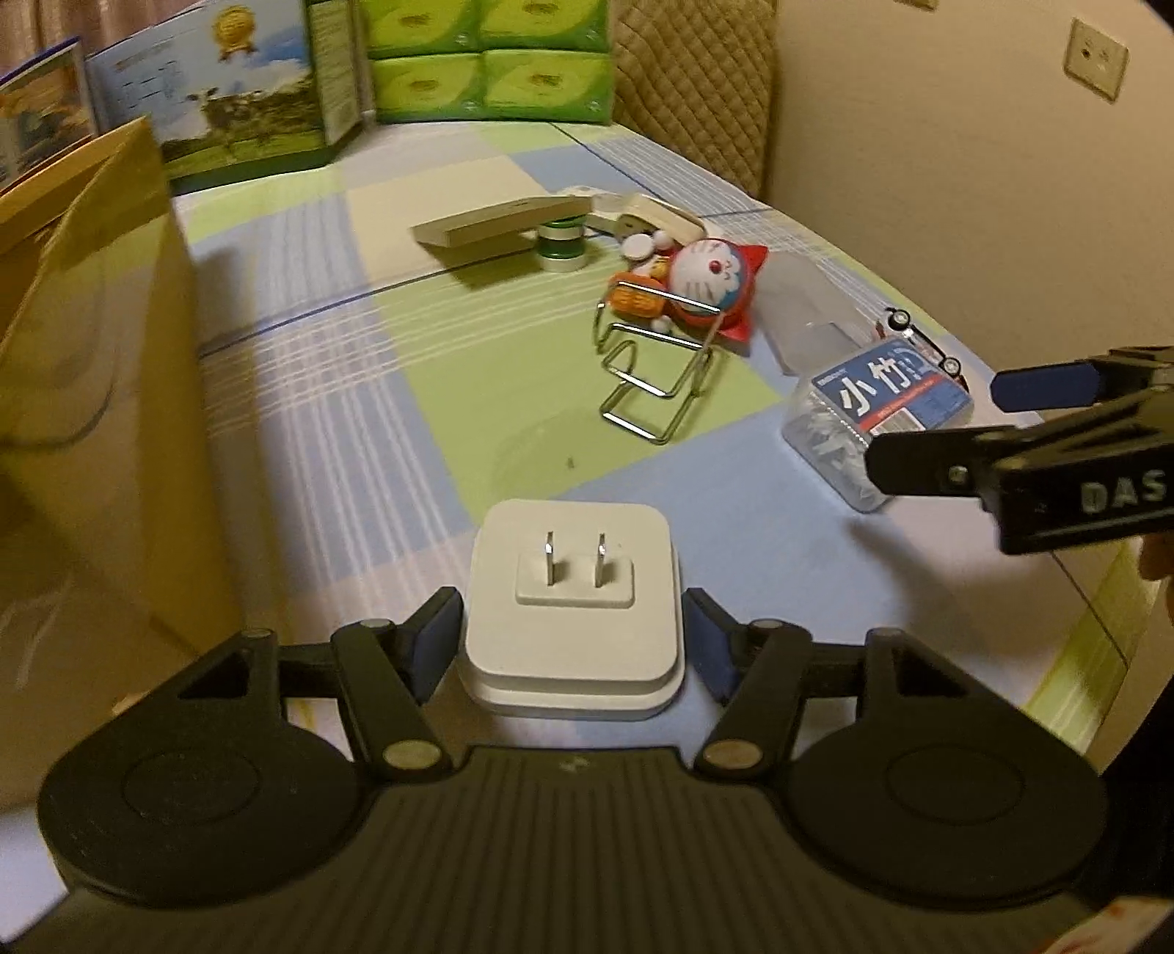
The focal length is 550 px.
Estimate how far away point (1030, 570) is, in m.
0.17
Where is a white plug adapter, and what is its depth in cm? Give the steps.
Location: (573, 609)
Endpoints: (466, 605), (682, 613)
Size in pixels = √((682 - 466)² + (613 - 605)²) = 216 px
Real size ≈ 5.5 cm
Distance = focal length × real size / size in pixels = 550 × 5.5 / 216 = 14.0 cm
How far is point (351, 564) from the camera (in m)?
0.18
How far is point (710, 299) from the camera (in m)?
0.24
